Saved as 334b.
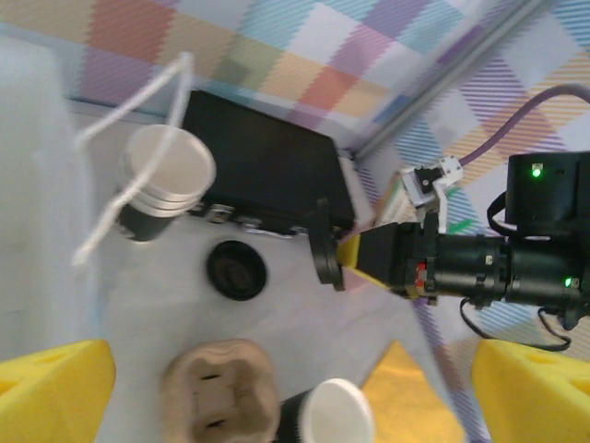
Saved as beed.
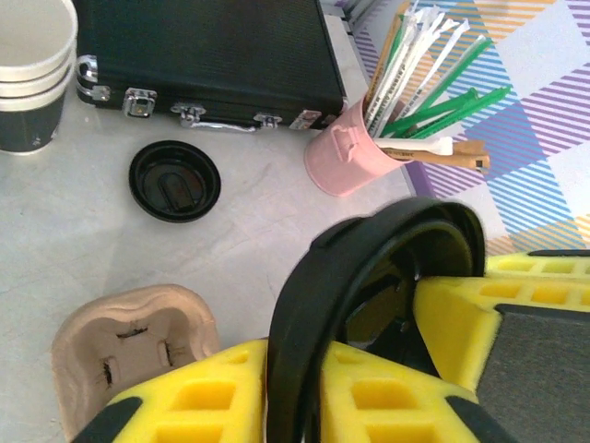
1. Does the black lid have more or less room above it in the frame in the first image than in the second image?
more
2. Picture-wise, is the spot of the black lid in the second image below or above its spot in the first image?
above
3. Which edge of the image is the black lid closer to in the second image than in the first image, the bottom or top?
top
